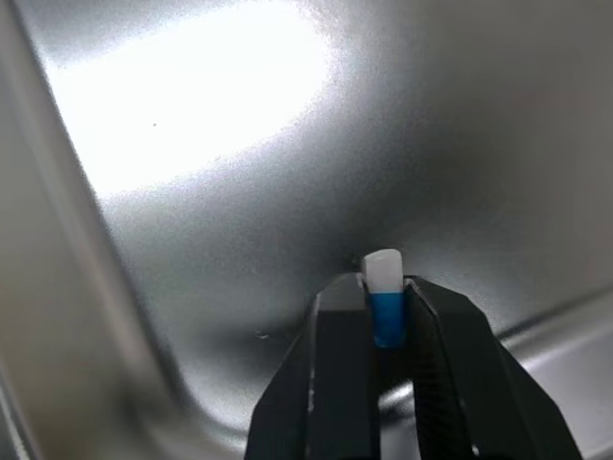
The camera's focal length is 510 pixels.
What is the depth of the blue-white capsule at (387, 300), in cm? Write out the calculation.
Actual size ≈ 2.0 cm
Opposite edges: (379, 250), (395, 346)
Size in pixels = √((395 − 379)² + (346 − 250)²) = 97 px
Distance from the camera = focal length × actual size / size in pixels = 510 × 2.0 / 97 = 10.5 cm
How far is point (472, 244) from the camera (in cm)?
11.1
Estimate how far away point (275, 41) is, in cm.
11.1
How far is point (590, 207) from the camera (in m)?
0.113
